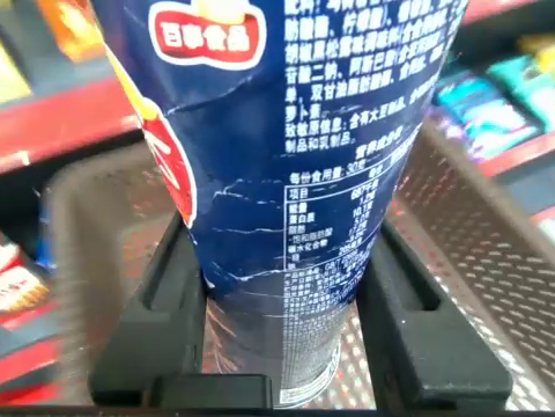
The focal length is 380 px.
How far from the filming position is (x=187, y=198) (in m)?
0.068

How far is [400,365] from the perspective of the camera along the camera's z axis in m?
0.077

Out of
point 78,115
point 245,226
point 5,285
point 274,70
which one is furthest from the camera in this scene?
point 5,285

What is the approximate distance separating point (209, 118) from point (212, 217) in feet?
0.072

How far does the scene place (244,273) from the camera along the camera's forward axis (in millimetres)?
79

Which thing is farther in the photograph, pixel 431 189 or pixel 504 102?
pixel 504 102

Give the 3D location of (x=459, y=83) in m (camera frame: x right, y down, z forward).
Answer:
(0.479, -0.330, 1.023)

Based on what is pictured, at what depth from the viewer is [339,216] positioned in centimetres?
6.8

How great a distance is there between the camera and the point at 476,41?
3.532 feet

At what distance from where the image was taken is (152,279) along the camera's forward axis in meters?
0.086

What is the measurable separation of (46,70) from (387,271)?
0.352 meters

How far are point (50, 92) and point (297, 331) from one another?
1.059ft

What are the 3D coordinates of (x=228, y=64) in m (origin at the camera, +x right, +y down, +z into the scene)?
(-0.006, -0.017, 0.045)

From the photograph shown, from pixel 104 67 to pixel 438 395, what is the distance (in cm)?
35.5

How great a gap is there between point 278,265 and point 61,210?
306 millimetres

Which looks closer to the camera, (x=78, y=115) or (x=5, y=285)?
(x=78, y=115)

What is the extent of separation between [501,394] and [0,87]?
0.360m

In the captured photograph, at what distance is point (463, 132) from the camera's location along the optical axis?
91.6 cm

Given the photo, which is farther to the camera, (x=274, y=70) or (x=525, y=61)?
(x=525, y=61)

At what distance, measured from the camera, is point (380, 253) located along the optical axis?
0.327 ft

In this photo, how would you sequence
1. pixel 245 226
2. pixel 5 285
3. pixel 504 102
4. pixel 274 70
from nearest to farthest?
pixel 274 70 < pixel 245 226 < pixel 5 285 < pixel 504 102

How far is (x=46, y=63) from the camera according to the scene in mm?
321

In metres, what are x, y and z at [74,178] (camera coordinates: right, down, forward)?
(-0.190, -0.028, 0.336)
